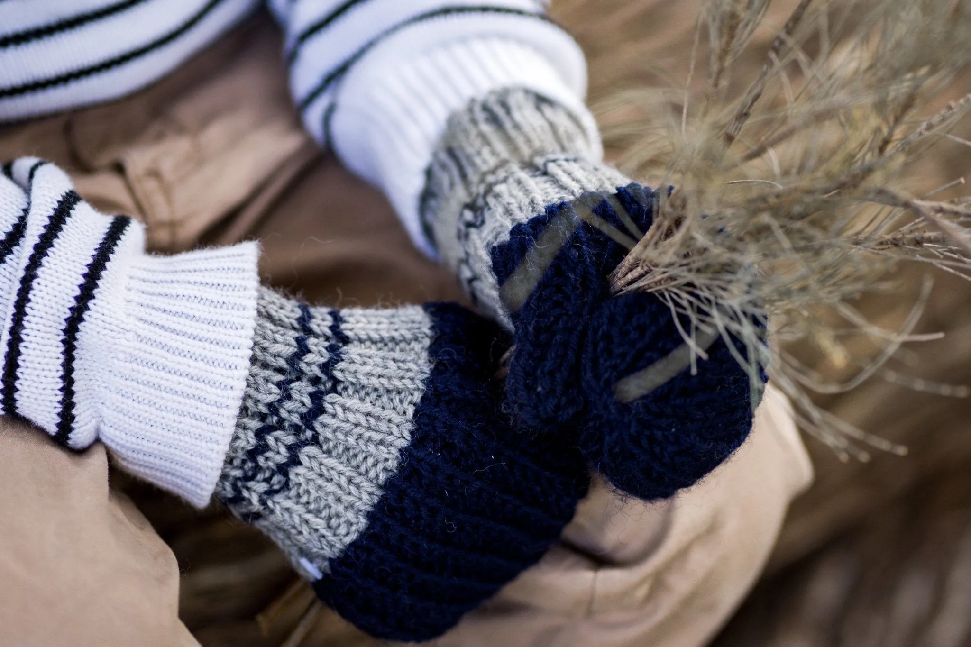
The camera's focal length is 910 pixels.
Prompt: Figure out the length of the white cotton cuff near (174, 361). (in mm) No need to be exact. Number only.
Response: 63

Prompt: What's the z-distance of the white cotton cuff near (174, 361) from the camera? (in mm) No need to be exact. Number only.
Response: 240

Prompt: how far away is the navy knitted mitten near (571, 303) from the camera in this shot
(in mm) No need to be exact. Number only.
Response: 221

